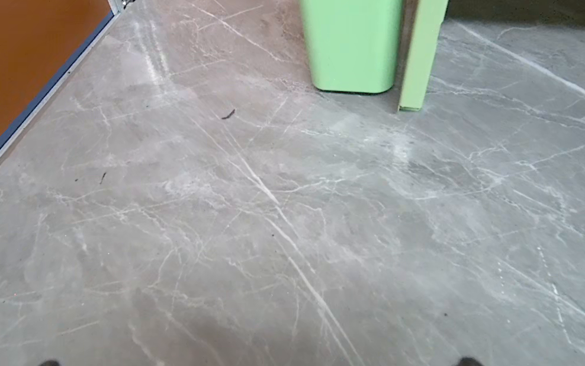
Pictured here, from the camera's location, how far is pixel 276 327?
179 millimetres

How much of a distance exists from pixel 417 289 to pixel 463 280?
21mm

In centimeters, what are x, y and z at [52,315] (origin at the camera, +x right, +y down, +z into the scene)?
(-11.5, 5.9, 18.5)

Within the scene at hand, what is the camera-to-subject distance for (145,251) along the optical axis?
20.5 cm

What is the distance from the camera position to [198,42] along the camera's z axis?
0.324m

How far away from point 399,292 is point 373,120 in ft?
0.351

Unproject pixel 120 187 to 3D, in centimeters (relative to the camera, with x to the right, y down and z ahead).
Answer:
(-10.4, 0.2, 23.2)

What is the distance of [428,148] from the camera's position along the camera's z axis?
0.776ft

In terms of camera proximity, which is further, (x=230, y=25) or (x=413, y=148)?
(x=230, y=25)

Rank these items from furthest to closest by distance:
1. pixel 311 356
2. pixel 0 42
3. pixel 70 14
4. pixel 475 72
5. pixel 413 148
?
pixel 70 14
pixel 0 42
pixel 475 72
pixel 413 148
pixel 311 356

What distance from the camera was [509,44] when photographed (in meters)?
0.293

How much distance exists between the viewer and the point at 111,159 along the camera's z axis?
246 mm

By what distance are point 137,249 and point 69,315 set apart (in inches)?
1.63

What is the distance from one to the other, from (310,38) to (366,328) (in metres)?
0.153

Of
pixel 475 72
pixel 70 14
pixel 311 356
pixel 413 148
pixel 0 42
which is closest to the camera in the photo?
pixel 311 356

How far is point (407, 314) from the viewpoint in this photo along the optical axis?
17.9 cm

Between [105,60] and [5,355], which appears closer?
[5,355]

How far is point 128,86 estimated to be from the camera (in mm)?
292

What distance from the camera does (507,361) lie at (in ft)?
0.543

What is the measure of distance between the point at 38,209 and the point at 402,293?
0.673ft

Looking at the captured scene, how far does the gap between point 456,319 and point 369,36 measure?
5.53 inches

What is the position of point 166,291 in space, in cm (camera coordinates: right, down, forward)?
(-6.1, 4.8, 19.1)
